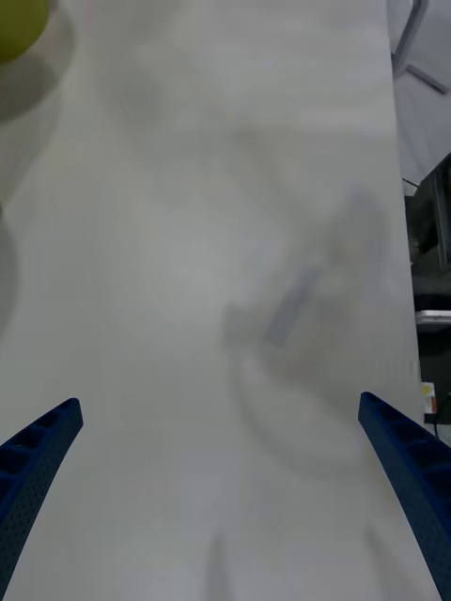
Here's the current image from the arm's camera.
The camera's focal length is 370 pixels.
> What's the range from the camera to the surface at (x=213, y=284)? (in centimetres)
35.2
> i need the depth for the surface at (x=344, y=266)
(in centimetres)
34.3
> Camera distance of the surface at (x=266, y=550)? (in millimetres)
285
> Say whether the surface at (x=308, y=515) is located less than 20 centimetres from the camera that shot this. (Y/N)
N
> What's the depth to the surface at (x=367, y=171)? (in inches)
14.5
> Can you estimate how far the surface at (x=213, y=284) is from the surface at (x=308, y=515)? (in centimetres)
21.0
